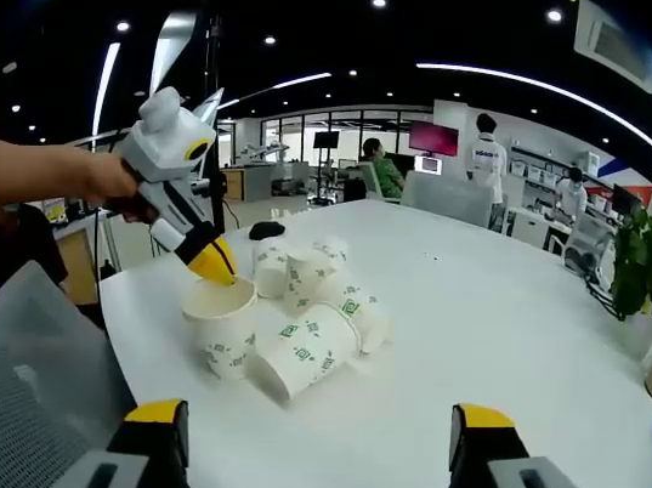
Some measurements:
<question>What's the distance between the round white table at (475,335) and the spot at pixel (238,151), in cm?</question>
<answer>~593.6 centimetres</answer>
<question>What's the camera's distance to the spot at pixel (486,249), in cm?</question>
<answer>~70.1 centimetres</answer>
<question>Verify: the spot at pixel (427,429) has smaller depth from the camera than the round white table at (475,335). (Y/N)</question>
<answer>Y</answer>
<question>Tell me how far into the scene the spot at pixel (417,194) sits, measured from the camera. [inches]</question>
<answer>~45.6 inches</answer>
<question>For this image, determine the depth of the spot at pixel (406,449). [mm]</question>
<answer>~157 millimetres</answer>
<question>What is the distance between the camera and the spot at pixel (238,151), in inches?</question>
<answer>~210.0 inches</answer>
